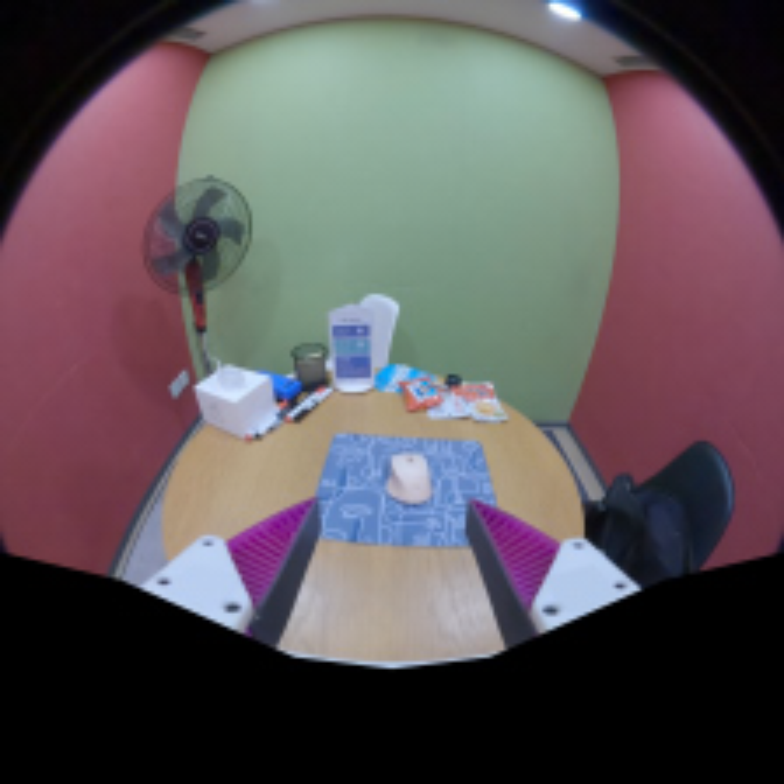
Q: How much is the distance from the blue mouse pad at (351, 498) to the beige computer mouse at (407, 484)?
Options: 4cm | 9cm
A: 9cm
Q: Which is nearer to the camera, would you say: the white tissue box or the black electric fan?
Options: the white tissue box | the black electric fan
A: the white tissue box
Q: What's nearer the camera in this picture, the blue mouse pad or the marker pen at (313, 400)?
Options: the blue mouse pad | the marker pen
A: the blue mouse pad
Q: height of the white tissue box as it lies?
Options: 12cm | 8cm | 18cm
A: 12cm
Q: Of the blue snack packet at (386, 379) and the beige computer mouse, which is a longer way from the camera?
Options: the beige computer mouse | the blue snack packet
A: the blue snack packet
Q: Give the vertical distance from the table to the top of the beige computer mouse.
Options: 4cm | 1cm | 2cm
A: 4cm
